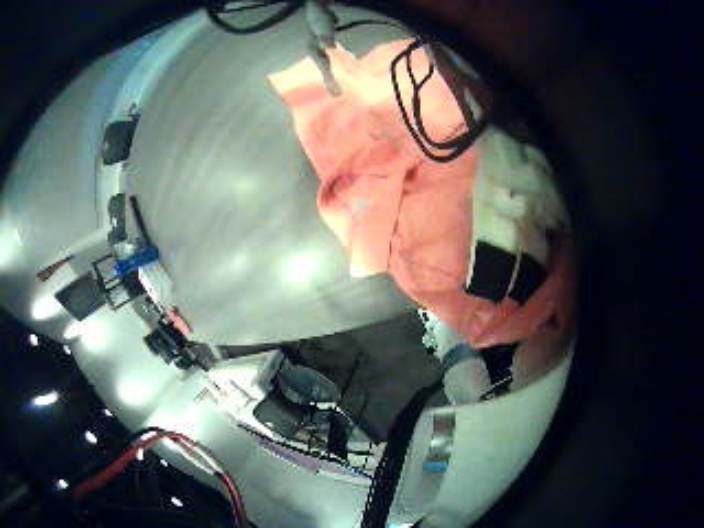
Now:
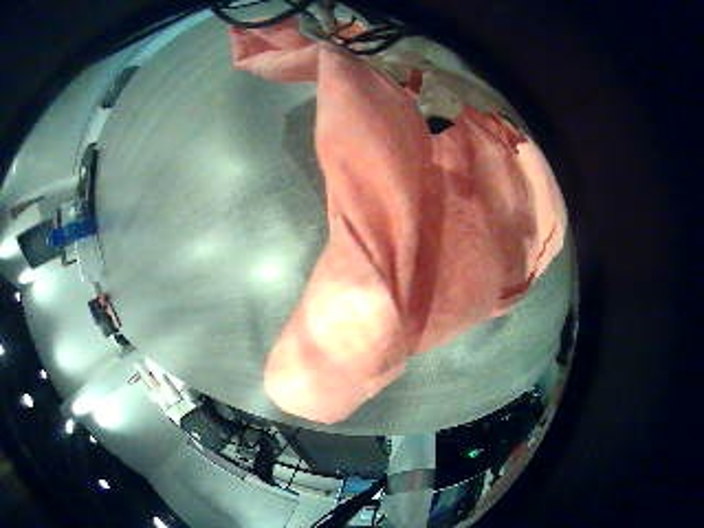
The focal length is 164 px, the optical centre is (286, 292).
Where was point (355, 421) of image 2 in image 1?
[388, 297]
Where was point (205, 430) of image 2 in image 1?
[277, 418]
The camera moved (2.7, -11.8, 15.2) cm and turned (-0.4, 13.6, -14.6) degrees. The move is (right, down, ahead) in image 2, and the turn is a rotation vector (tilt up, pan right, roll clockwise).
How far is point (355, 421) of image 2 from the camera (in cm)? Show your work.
Same point in image 1: (388, 297)
Lens distortion: too large to triangulate
Depth ≈ 16.6 cm
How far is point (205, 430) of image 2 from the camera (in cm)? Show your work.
Same point in image 1: (277, 418)
Lens distortion: too large to triangulate
Depth ≈ 92.0 cm
